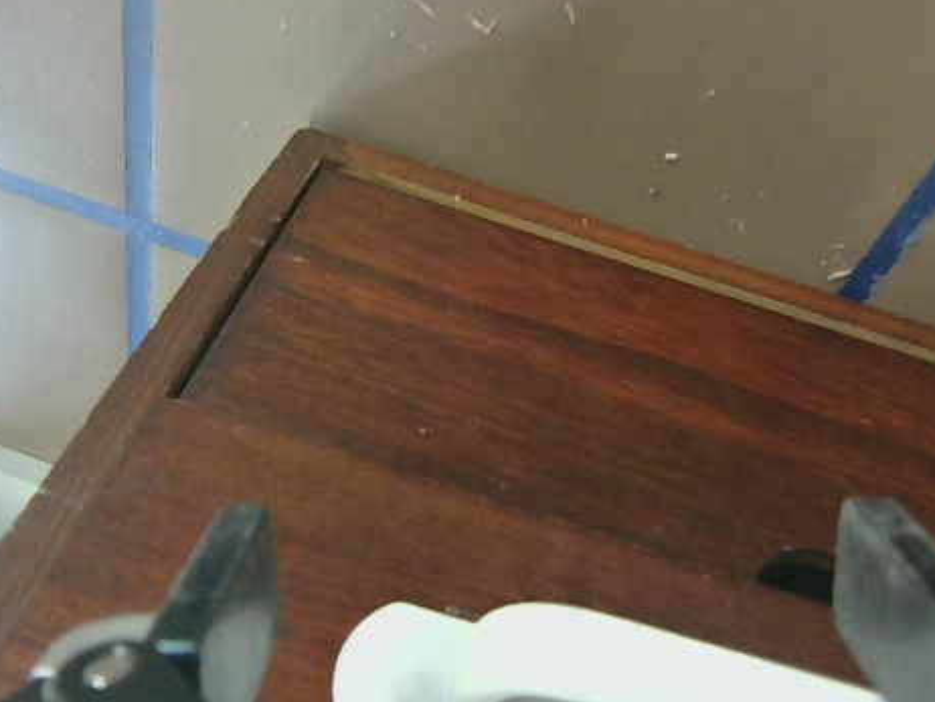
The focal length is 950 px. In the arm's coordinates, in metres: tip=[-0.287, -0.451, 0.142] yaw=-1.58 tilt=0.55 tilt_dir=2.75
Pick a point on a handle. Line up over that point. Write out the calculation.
Handle: pixel (636, 678)
Spot straight below the gripper: (651, 88)
Error right in the picture ≈ 0.017 m
Error up in the picture ≈ -0.034 m
Picture right, in the arm's axes = (cos(yaw), sin(yaw)) = (cos(-1.58), sin(-1.58)) = (-0.009, -1.000)
Picture up, in the arm's axes = (-sin(yaw), cos(yaw)) = (1.000, -0.009)
Move = error right × picture right + error up × picture up = 0.017 × (-0.009, -1.000) + (-0.034) × (1.000, -0.009) = (-0.034, -0.017) m
Goal = tip + move = (-0.287, -0.451) + (-0.034, -0.017) = (-0.321, -0.468) m
Length of the move = √((-0.034)² + (-0.017)²) = 0.038 m
Lined up to begin with (within 0.02 m)? 0.038 ≥ 0.02, so no
